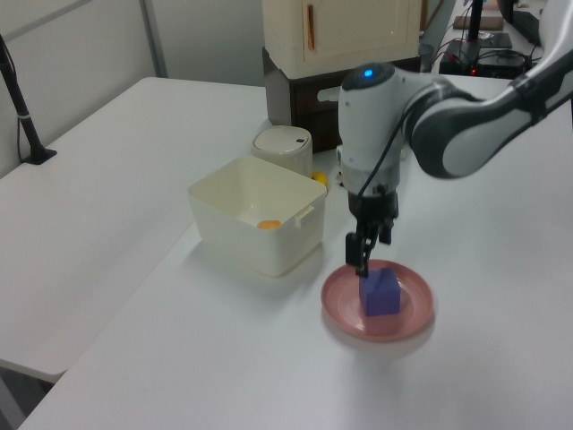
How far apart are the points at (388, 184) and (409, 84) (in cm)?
14.4
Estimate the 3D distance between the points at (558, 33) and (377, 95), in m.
0.23
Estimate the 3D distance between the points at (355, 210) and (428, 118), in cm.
20.0
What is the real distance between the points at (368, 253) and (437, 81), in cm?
28.7
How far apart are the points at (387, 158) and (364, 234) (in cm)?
14.1
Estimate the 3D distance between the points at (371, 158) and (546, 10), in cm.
29.2
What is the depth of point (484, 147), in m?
0.67
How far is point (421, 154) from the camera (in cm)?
69.1
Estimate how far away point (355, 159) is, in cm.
76.7
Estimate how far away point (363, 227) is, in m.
0.85
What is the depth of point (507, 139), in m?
0.68
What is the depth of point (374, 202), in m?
0.81
